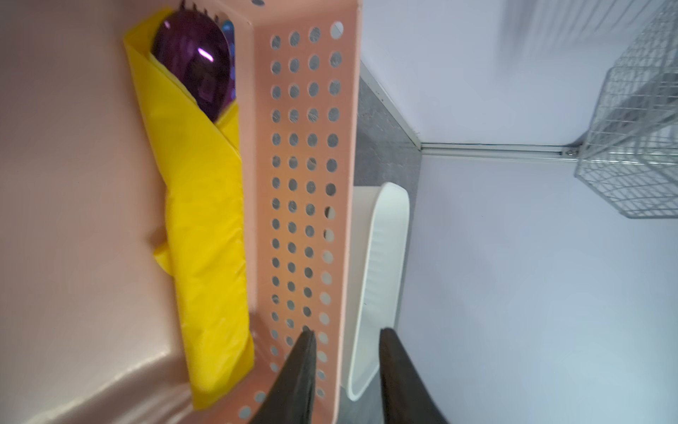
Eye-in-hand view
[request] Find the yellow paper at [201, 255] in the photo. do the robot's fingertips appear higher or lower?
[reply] lower
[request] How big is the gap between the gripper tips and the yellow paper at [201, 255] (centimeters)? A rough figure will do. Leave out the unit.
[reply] 9
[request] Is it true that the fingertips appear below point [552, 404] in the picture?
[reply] no
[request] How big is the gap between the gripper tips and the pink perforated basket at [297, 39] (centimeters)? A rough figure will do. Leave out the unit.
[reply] 16
